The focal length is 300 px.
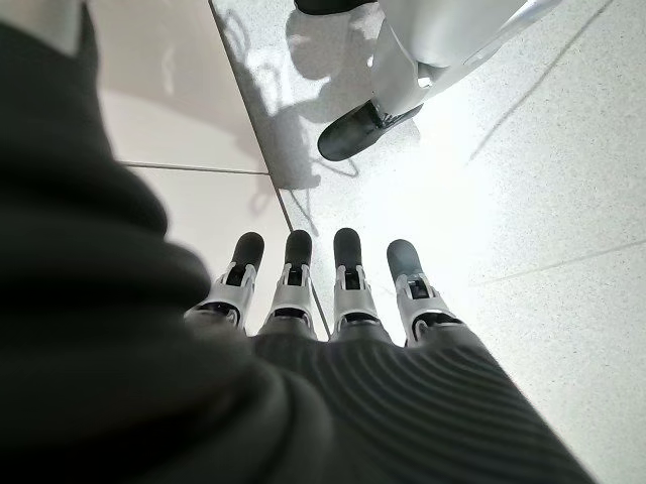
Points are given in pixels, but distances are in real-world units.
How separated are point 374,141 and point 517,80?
22.7cm

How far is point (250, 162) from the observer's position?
408mm

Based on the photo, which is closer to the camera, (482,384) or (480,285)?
(482,384)

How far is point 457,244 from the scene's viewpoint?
515 mm

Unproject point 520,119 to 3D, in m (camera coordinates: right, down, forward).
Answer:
(0.348, -0.193, 0.471)

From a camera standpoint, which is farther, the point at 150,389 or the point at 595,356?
the point at 595,356

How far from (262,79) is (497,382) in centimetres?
57.0

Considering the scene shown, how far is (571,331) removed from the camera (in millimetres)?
498

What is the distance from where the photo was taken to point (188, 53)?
336mm

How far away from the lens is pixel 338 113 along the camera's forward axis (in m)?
0.518

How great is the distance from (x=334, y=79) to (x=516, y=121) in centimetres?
29.5

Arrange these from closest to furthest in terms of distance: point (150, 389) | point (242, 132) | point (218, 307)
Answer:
point (150, 389) → point (218, 307) → point (242, 132)

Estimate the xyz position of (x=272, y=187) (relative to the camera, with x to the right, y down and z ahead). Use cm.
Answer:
(-3.7, -8.4, 45.2)

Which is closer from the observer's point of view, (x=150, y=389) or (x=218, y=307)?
(x=150, y=389)

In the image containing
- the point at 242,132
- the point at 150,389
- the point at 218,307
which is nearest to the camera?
the point at 150,389

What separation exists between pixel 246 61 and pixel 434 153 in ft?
1.169

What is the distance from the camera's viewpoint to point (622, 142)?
0.447m

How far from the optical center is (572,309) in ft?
1.624

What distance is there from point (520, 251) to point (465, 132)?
216mm

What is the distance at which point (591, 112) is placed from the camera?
0.450m

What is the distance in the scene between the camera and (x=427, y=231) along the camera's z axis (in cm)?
52.0

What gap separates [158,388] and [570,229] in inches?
24.97

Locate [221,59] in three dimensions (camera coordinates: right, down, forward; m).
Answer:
(-0.106, -0.259, 0.429)
